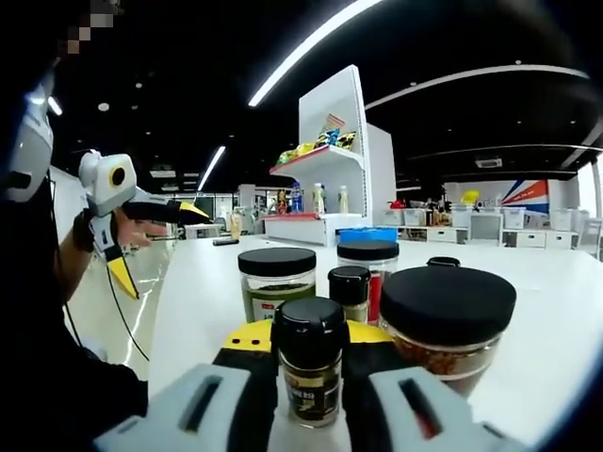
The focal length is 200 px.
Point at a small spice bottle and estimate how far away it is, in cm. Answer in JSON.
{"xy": [349, 280], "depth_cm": 16.6}
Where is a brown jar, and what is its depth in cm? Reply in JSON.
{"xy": [447, 313], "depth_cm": 6.1}
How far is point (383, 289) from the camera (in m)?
0.097
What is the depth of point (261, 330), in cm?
8.6
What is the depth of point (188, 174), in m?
5.676
